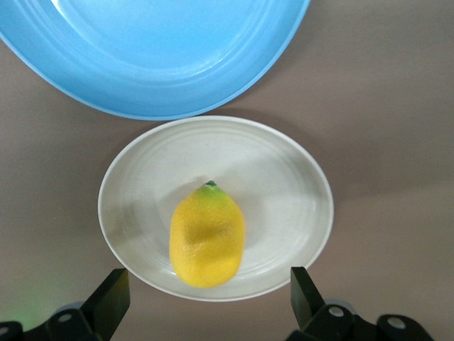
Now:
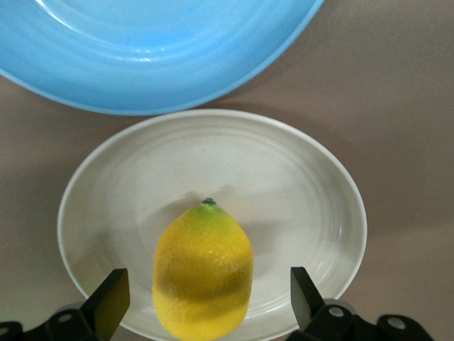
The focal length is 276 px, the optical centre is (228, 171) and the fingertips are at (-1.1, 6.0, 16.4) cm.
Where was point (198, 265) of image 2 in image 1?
[203, 229]
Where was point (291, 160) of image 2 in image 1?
[274, 152]
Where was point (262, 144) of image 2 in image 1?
[252, 140]
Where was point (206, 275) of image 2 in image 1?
[209, 236]
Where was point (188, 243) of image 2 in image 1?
[195, 213]
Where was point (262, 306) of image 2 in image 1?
[254, 269]
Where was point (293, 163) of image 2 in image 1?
[276, 154]
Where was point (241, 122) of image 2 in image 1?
[236, 124]
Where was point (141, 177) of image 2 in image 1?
[159, 165]
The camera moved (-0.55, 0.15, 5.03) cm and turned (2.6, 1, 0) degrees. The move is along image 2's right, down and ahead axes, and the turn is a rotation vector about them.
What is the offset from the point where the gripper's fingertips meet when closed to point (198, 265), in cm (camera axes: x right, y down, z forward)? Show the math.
Same point in image 1: (203, 229)
Lens distortion: small
Corrected for the turn = (203, 229) rotated by (-2.6, -1, 0) degrees = (198, 242)
Shift in y = 242 - 265 = -23 px
Pixels from centre = 242 - 171 = 71 px
Depth = (focal length * move down - pixels from centre * move ahead) / shift = (276 * 0.15 - 71 * 5.03) / (-23) = (41.4 - 357.13) / (-23) = -315.73 / (-23) = 13.7 cm
Right of the camera = (x - centre x) * depth / focal length = (198 - 228) * 13.7 / 276 = -1.5 cm
Down from the camera = (y - centre y) * depth / focal length = (265 - 171) * 13.7 / 276 = 4.7 cm
Offset = (right, down, depth) - fingertips = (-1.5, 4.7, 13.7) - (-1.1, 6.0, 16.4) = (-0.4, -1.3, -2.7) cm
If I closed now, would that point be between the fingertips? maybe
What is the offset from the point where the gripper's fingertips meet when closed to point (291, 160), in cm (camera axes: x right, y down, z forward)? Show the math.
Same point in image 1: (274, 152)
Lens distortion: small
Corrected for the turn = (274, 152) rotated by (-2.6, -1, 0) degrees = (269, 165)
Shift in x = 269 - 291 = -22 px
Pixels from centre = 269 - 228 = 41 px
Depth = (focal length * move right - pixels from centre * move ahead) / shift = (276 * (-0.55) - 41 * 5.03) / (-22) = (-151.8 - 206.23) / (-22) = -358.03 / (-22) = 16.3 cm
Right of the camera = (x - centre x) * depth / focal length = (291 - 228) * 16.3 / 276 = 3.7 cm
Down from the camera = (y - centre y) * depth / focal length = (160 - 171) * 16.3 / 276 = -0.6 cm
Offset = (right, down, depth) - fingertips = (3.7, -0.6, 16.3) - (-1.1, 6.0, 16.4) = (4.8, -6.6, -0.1) cm
If I closed now, would that point be between the fingertips? no
